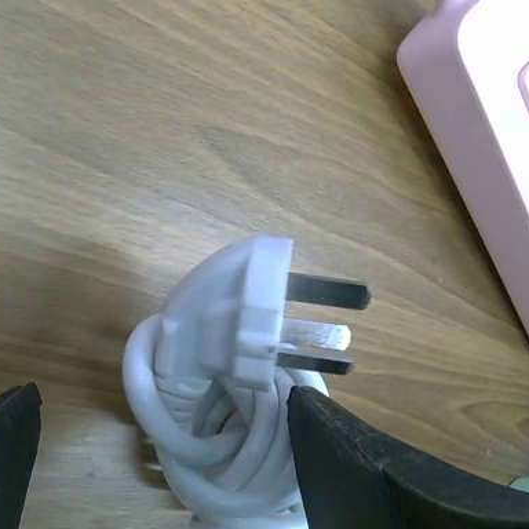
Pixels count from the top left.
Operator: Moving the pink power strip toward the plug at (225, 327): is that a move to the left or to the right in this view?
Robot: left
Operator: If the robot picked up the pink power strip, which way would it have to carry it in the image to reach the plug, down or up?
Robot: down
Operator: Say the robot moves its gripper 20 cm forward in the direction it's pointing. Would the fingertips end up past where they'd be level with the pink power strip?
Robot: Yes
